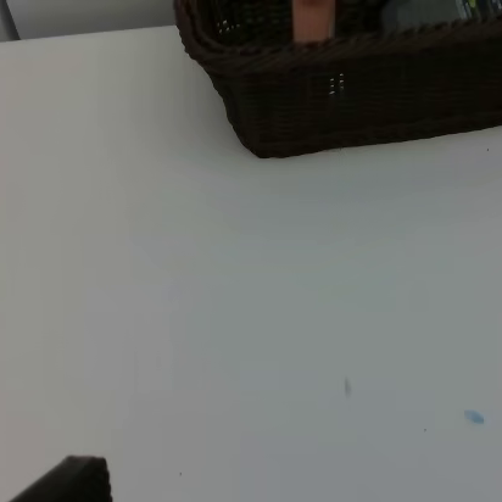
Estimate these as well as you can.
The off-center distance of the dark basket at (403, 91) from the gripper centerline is 5.2 centimetres to the right.
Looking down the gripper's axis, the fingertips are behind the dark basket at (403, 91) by 40.8 centimetres.
